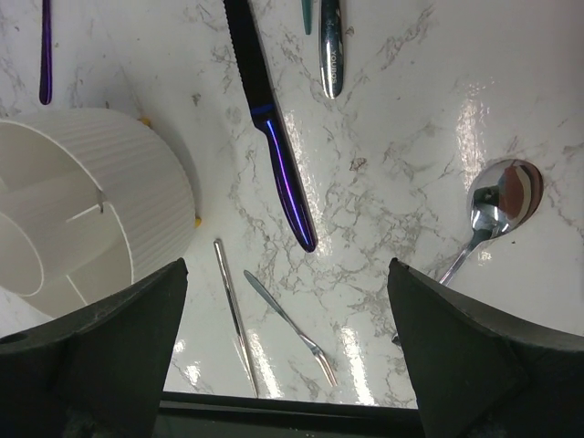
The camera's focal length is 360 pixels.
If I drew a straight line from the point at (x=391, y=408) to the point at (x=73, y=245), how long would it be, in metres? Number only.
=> 0.297
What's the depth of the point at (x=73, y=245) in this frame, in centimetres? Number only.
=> 22.1
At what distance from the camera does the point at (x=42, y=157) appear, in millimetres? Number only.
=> 245
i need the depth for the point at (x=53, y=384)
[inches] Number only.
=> 2.6
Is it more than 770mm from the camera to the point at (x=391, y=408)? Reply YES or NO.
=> NO
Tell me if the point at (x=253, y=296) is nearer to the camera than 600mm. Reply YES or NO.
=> YES
